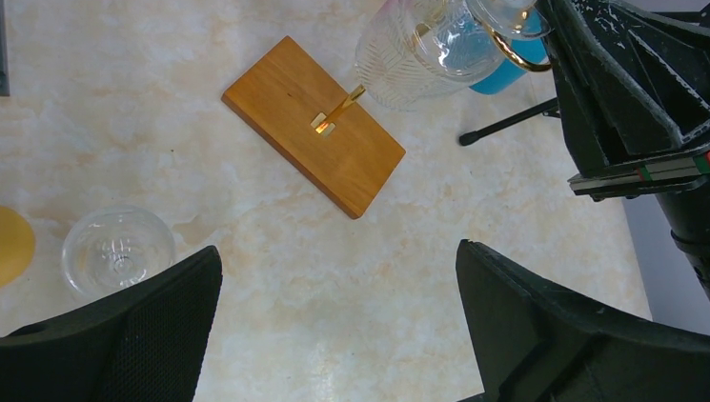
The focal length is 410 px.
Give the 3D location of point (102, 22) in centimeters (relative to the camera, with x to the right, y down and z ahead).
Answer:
(-26.8, -19.0, 42.5)

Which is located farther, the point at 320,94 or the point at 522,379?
the point at 320,94

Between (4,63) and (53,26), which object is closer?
(4,63)

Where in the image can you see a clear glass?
(117, 251)

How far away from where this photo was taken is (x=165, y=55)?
448mm

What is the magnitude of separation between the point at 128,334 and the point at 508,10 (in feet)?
0.608

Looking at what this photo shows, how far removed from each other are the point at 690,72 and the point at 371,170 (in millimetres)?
364

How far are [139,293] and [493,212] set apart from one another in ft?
1.949

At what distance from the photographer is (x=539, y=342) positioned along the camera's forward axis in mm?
89

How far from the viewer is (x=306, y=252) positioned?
1.562 feet

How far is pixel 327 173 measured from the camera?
48.9 cm

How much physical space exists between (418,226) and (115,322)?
499mm

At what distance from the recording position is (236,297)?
43.0cm

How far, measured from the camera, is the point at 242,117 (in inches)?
18.40

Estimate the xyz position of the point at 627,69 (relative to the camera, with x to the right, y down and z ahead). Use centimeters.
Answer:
(11.1, -5.4, 16.9)

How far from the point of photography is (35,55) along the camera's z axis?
38.9 centimetres

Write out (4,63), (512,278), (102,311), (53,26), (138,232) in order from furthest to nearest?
1. (53,26)
2. (4,63)
3. (138,232)
4. (512,278)
5. (102,311)

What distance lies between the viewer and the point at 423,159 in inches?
23.18
